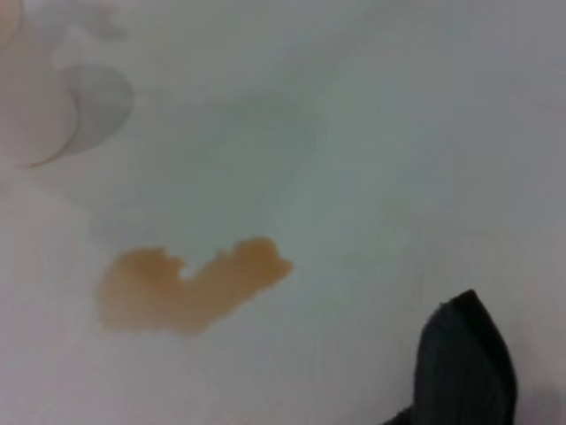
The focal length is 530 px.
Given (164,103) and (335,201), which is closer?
(335,201)

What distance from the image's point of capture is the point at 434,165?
0.920 ft

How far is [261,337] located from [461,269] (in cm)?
9.8

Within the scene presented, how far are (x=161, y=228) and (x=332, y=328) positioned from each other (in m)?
0.106

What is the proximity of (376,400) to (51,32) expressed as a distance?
0.324 meters

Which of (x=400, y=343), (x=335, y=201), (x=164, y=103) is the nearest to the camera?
(x=400, y=343)

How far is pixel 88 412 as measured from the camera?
241 millimetres

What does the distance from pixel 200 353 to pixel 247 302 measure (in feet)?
0.104

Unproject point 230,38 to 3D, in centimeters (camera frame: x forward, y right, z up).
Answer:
(34.9, -3.8, 11.4)

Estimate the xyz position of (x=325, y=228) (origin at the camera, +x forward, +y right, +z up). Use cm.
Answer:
(27.1, 1.9, -0.8)

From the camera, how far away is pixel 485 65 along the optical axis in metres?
0.308

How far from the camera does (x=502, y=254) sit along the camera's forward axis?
0.252 meters

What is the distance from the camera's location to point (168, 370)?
246mm

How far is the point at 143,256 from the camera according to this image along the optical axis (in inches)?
10.96

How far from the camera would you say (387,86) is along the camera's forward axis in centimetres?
31.1

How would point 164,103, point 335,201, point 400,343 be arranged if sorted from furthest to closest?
point 164,103, point 335,201, point 400,343

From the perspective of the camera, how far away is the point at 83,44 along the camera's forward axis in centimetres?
36.6

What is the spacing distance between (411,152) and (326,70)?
7.9 cm

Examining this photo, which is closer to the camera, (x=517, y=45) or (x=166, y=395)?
(x=166, y=395)

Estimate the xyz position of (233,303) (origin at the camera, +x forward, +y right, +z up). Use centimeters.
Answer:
(25.8, -2.7, -4.3)

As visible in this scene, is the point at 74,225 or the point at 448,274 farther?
the point at 74,225

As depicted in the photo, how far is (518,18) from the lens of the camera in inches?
12.69

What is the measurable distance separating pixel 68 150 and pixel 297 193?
0.469 feet
